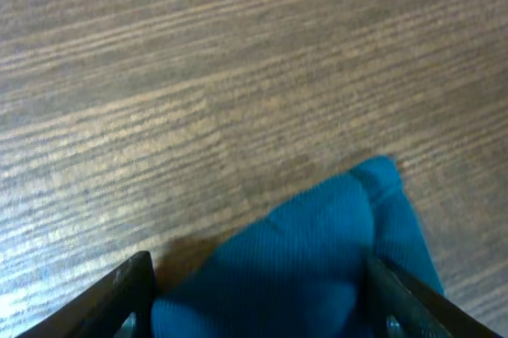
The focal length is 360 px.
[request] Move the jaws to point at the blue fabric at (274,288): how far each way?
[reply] 0.1 inches to the right, 0.2 inches down.
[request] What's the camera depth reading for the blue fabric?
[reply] 3.8 inches.
